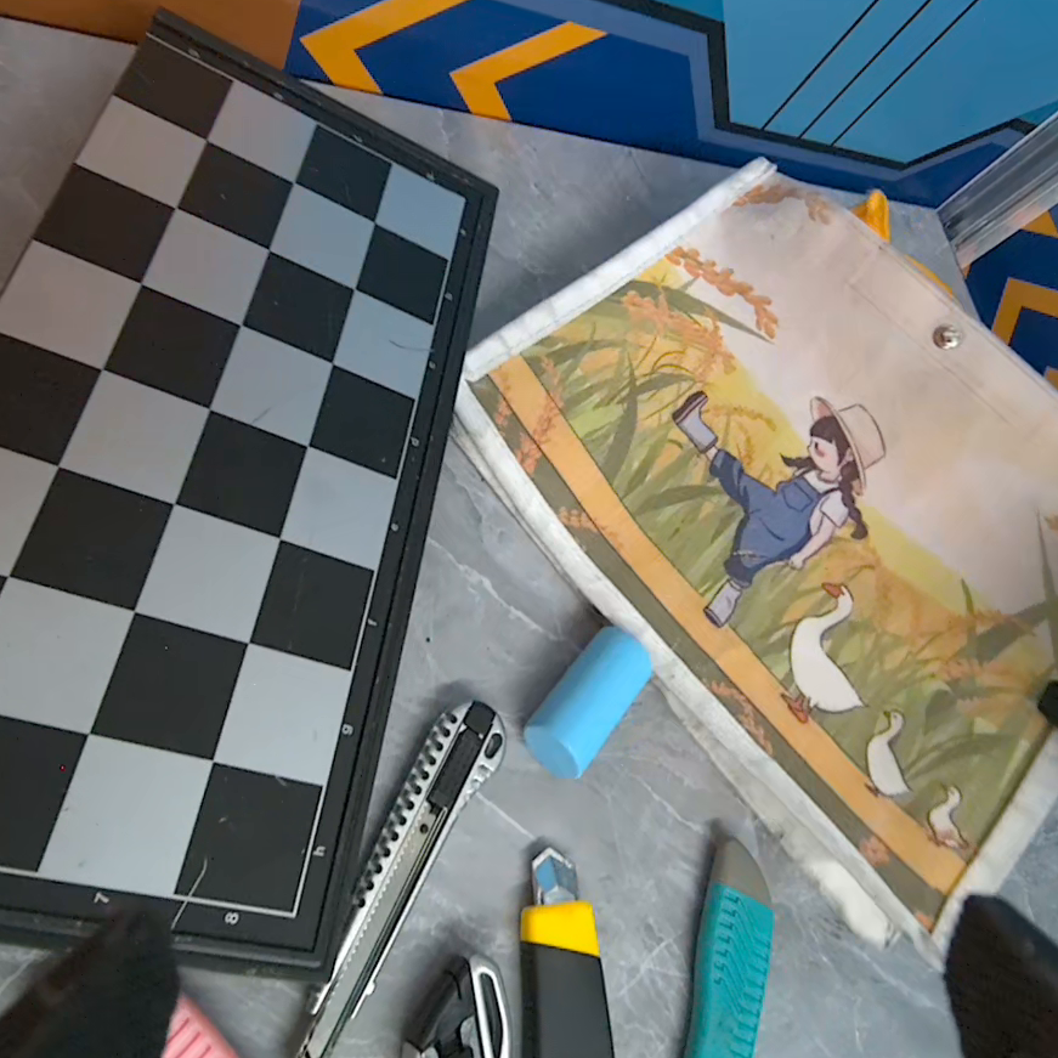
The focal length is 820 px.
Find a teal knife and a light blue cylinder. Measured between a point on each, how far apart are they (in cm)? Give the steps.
Teal knife: at (734, 934), depth: about 34.4 cm
Light blue cylinder: at (588, 701), depth: about 34.2 cm
Gap across the image: about 11.1 cm
Depth gap = 34.4 - 34.2 = 0.2 cm
Total distance = sqrt(gap across the image^2 + depth gap^2) = sqrt(11.1^2 + 0.2^2) = 11.1 cm
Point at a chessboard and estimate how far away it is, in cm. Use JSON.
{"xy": [78, 717], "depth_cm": 23.6}
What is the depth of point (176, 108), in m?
0.324
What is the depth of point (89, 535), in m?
0.256
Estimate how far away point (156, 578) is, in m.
0.260
